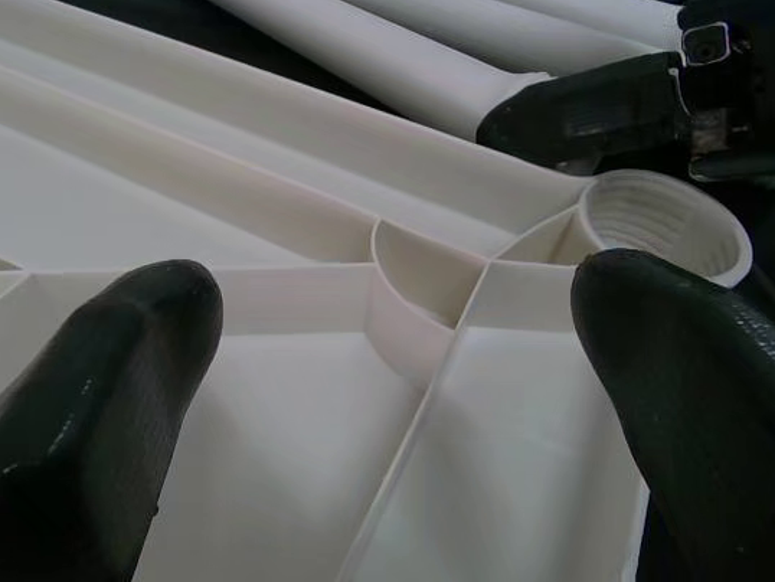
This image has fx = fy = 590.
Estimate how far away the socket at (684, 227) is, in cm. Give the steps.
True size ≈ 5.6 cm
Endpoints: (575, 213), (746, 236)
Apparent size = √((746 − 575)² + (236 − 213)²) = 173 px
Depth = focal length × true size / apparent size = 590 × 5.6 / 173 = 19.1 cm
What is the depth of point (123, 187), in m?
0.214
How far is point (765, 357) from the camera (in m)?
0.064
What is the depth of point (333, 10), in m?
0.292
